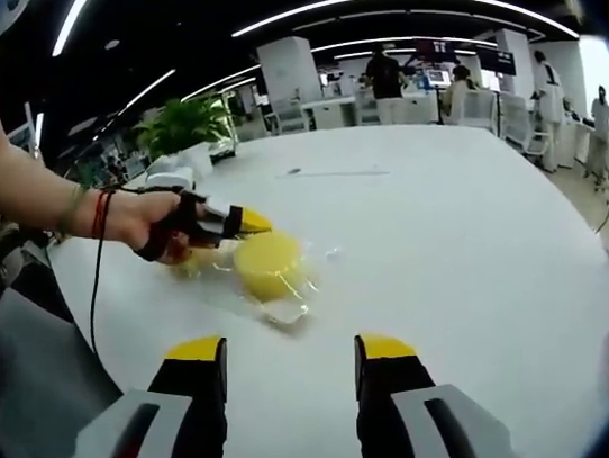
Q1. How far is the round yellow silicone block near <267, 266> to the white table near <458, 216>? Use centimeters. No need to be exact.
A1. Roughly 30 cm.

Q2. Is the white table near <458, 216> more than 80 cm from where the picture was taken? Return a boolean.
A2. false

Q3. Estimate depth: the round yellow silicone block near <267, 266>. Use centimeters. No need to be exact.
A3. The camera is 26 cm from the round yellow silicone block near <267, 266>.

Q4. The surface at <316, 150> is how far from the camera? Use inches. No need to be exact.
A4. Maybe 31 in.

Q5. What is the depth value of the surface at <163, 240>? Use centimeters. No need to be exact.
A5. The camera is 26 cm from the surface at <163, 240>.

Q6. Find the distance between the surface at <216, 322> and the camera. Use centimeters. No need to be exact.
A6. 25 cm.

